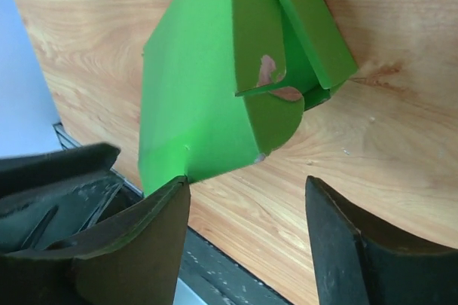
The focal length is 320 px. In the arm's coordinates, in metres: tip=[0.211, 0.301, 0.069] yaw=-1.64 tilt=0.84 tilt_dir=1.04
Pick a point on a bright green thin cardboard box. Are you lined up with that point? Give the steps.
Bright green thin cardboard box: at (248, 60)
Where the gripper would land if lowered straight down: (308, 140)
Offset right in the picture: about 0.008 m (measured in the arm's xy plane; from this camera angle, the point appears left of the landing spot)
Offset up in the picture: about 0.058 m
Picture right, in the arm's axes = (cos(yaw), sin(yaw)) = (cos(-1.64), sin(-1.64)) = (-0.069, -0.998)
Picture up, in the arm's axes = (-sin(yaw), cos(yaw)) = (0.998, -0.069)
Move = offset right * picture right + offset up * picture up = 0.008 * (-0.069, -0.998) + 0.058 * (0.998, -0.069) = (0.057, -0.012) m
Target = tip + move = (0.211, 0.301) + (0.057, -0.012) = (0.268, 0.289) m
Length of the move = sqrt(0.057^2 + (-0.012)^2) = 0.058 m
Lined up (within 0.02 m)? 0.058 >= 0.02, so no
